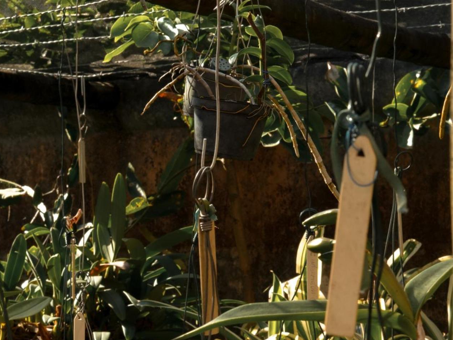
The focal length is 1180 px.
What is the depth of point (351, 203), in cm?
80.3
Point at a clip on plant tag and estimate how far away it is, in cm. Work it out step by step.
Location: (350, 238)
Opposite edges: (339, 335), (363, 136)
Span in pixels = sqrt((363 - 339)**2 + (335 - 136)**2) = 200 px
True span ~ 13.6 cm
Distance = focal length * true span / span in pixels = 1180 * 13.6 / 200 = 80.2 cm
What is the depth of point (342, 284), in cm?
80.3
